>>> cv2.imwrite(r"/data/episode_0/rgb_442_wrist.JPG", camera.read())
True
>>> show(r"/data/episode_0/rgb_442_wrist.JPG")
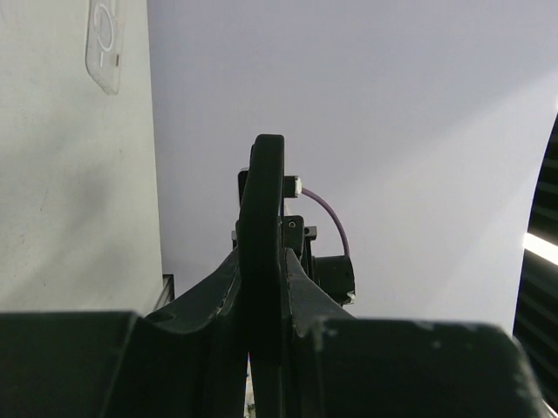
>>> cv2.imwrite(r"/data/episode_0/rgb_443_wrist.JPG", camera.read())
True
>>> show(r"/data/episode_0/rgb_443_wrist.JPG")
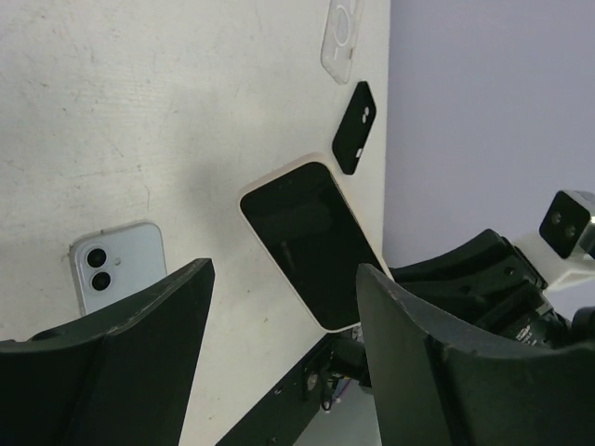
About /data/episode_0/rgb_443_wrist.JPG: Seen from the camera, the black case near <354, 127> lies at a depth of 0.588 m.
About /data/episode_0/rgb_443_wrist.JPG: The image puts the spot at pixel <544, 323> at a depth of 0.251 m.
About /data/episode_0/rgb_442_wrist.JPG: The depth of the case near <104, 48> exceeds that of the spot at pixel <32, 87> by 0.136 m.
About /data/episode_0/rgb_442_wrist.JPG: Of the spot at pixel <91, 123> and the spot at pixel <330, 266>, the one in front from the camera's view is the spot at pixel <330, 266>.
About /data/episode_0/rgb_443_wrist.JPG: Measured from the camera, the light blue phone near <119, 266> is 0.274 m away.
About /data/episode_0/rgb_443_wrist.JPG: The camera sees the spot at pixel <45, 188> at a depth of 0.231 m.
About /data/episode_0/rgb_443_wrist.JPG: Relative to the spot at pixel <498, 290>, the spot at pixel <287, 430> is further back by 0.285 m.
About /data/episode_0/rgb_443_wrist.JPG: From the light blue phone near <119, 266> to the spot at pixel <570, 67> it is 0.730 m.
